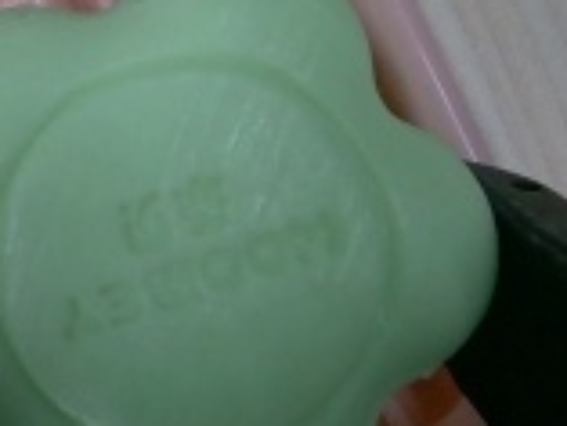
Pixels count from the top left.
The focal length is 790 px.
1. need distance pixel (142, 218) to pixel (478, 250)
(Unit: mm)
33
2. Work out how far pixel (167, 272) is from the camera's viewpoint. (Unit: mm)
68
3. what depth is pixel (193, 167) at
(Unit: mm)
67
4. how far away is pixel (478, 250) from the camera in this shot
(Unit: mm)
81
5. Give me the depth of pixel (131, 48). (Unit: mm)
67
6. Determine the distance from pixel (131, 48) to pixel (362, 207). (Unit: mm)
24
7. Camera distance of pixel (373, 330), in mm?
74
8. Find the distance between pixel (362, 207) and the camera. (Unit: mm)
72
